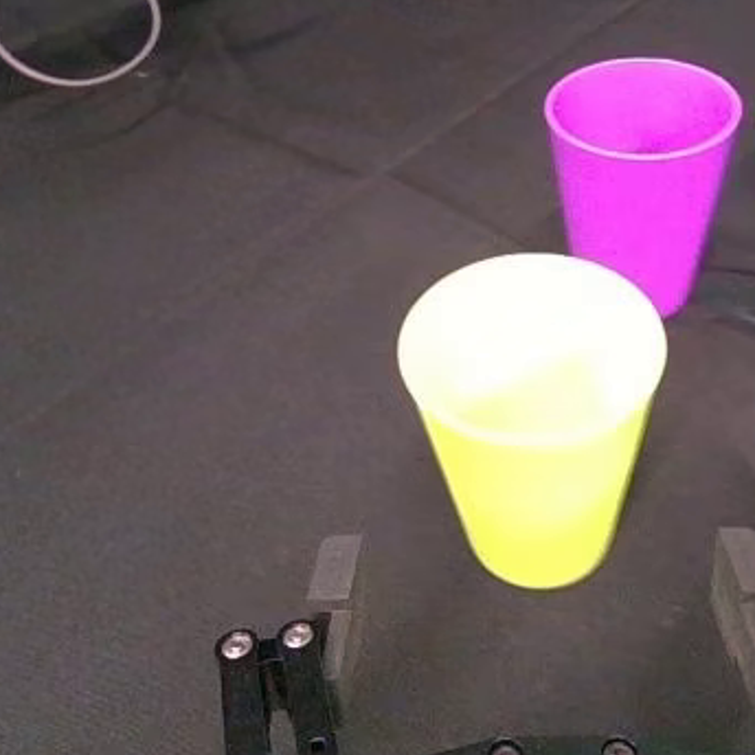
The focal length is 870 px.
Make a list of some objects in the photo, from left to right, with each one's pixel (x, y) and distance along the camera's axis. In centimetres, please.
yellow cup: [532, 378]; 23.7 cm
magenta cup: [641, 148]; 33.1 cm

